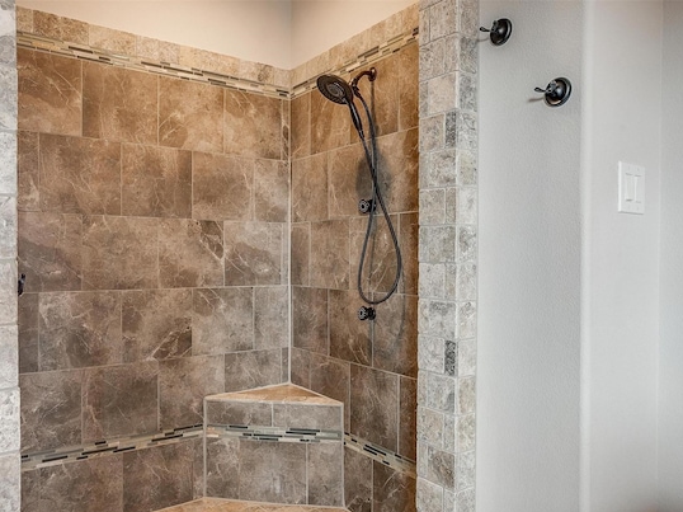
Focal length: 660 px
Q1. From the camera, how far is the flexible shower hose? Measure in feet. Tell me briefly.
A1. Around 7.4 feet.

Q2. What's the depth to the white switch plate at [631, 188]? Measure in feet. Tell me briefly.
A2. It's 5.2 feet away.

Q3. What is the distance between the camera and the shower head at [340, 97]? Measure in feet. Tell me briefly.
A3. About 7.1 feet from the camera.

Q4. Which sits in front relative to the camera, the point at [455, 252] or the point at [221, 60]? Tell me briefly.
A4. The point at [455, 252] is closest.

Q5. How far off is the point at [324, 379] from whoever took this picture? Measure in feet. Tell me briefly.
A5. 8.3 feet, roughly.

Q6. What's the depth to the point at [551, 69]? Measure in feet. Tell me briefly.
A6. Approximately 5.1 feet.

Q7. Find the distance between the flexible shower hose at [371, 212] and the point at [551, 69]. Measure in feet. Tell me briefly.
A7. Looks like 2.8 feet.

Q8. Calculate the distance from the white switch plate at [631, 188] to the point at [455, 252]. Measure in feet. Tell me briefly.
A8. Looks like 1.5 feet.

